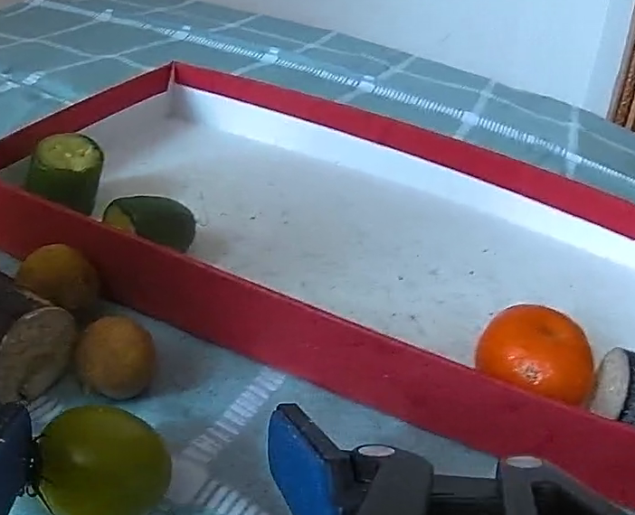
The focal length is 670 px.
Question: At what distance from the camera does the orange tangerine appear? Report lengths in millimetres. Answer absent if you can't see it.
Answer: 224

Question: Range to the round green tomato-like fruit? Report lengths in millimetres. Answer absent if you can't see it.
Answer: 150

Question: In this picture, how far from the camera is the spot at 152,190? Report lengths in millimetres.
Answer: 320

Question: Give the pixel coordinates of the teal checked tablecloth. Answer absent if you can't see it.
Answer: 338,70

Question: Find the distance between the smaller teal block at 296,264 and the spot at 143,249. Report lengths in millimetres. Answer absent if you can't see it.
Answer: absent

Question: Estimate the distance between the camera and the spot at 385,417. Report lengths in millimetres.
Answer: 227

